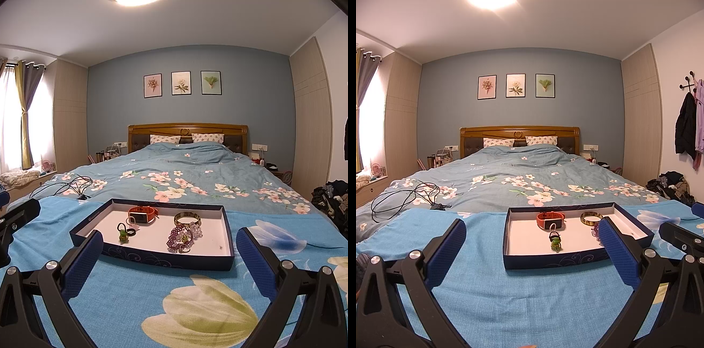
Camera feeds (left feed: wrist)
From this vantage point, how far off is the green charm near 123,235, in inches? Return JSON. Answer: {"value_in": 11.6}
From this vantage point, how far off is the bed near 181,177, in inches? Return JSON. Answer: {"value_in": 39.7}
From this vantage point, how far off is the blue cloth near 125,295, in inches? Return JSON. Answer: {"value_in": 6.7}
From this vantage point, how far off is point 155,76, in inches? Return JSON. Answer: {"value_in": 90.3}
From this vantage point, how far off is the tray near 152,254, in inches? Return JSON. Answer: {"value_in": 8.9}
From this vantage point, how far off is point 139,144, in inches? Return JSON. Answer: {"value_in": 97.8}
